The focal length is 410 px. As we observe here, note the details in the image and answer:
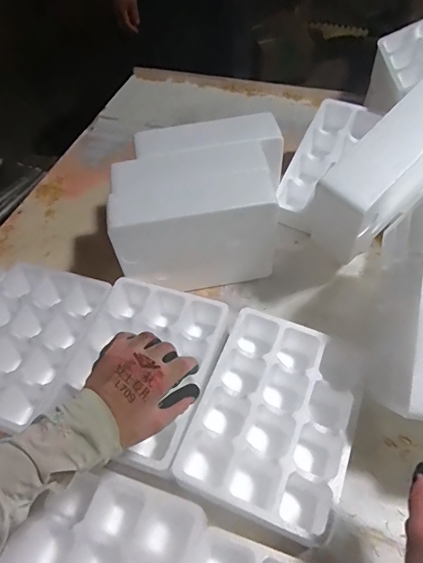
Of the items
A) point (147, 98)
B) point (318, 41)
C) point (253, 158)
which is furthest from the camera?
point (318, 41)

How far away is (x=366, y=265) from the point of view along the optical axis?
0.706 metres

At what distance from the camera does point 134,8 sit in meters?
1.217

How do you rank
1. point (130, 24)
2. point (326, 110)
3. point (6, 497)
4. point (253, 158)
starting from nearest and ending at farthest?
point (6, 497), point (253, 158), point (326, 110), point (130, 24)

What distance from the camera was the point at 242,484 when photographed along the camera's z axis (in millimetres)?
505

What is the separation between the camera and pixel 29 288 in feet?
2.089

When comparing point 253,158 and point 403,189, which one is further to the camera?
point 253,158

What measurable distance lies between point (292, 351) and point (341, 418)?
0.113 metres

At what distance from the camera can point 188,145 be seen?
0.633 m

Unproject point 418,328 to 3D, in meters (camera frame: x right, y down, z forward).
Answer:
(0.211, 0.048, 0.416)

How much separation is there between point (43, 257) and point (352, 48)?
6.756 feet

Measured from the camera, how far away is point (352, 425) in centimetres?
49.4

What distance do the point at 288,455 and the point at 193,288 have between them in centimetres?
31.3

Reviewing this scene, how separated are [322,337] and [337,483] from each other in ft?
0.595

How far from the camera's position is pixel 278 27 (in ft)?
6.753

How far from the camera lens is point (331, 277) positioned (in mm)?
702

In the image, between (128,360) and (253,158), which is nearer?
(128,360)

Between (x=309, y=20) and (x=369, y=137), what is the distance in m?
1.950

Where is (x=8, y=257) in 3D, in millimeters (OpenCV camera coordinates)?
(-389, -46, 782)

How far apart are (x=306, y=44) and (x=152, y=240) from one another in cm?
201.2

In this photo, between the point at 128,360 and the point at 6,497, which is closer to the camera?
the point at 6,497

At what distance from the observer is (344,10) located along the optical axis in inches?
79.03

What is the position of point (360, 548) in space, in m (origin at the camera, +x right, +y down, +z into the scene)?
(0.174, 0.312, 0.475)
